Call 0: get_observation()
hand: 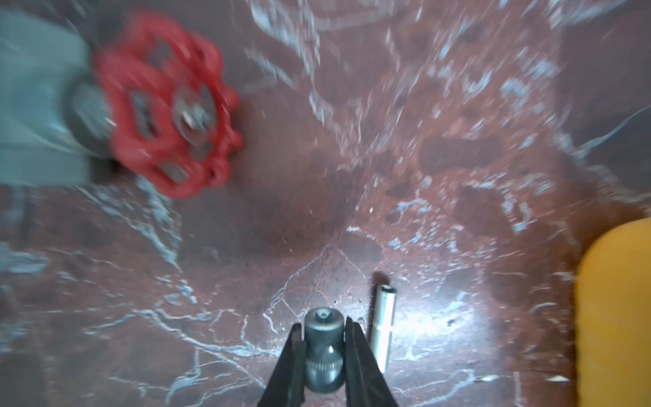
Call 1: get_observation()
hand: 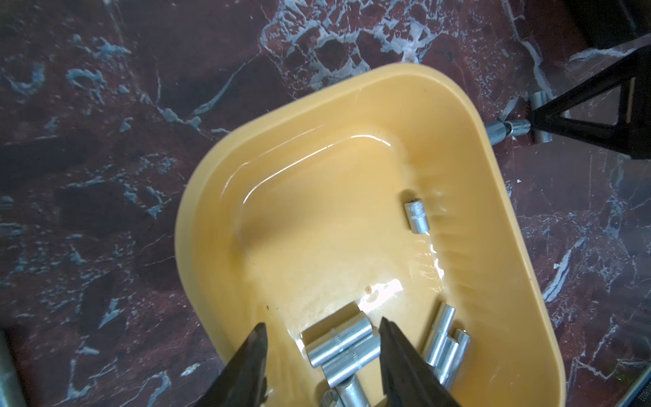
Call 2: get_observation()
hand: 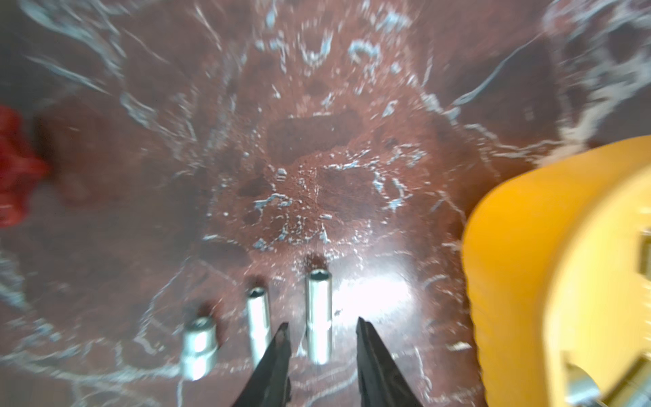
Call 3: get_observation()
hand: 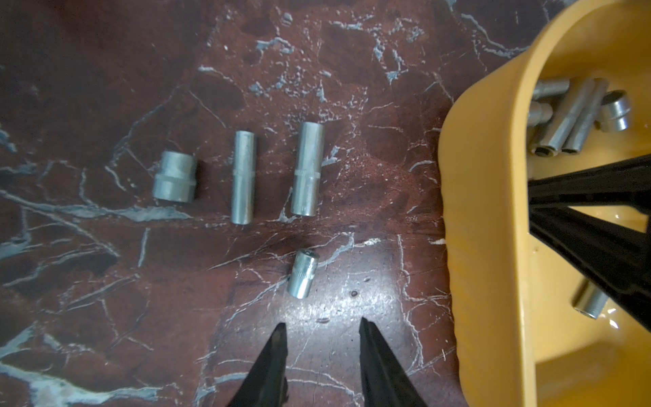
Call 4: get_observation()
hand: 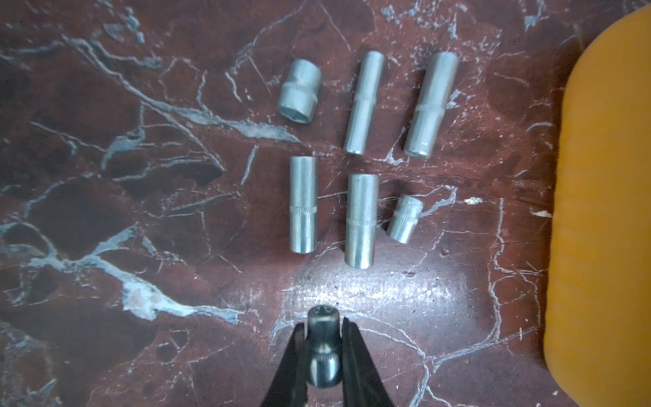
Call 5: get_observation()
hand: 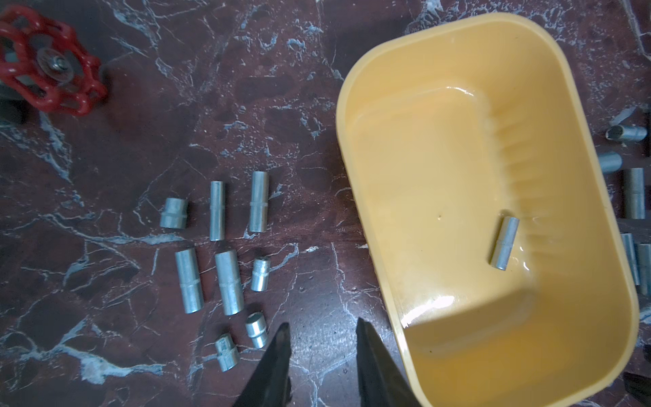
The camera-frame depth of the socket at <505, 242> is 0.204 metres.
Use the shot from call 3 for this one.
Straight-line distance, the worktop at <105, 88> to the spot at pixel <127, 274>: 0.094 metres.
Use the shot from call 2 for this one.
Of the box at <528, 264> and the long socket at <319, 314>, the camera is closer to the box.
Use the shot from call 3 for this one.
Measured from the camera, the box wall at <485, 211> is 0.104 metres away.
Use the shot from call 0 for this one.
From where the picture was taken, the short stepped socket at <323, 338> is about 0.089 metres away.
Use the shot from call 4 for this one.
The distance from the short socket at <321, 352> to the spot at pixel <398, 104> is 0.120 metres.
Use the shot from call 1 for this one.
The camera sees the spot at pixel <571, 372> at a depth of 0.254 metres.
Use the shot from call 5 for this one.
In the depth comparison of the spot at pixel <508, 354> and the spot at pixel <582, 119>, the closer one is the spot at pixel <582, 119>.
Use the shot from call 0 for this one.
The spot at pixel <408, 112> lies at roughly 0.135 metres from the camera.
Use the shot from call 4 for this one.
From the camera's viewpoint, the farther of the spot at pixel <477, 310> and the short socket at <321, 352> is the spot at pixel <477, 310>.
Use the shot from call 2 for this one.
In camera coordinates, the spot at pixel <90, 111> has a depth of 0.112 metres.
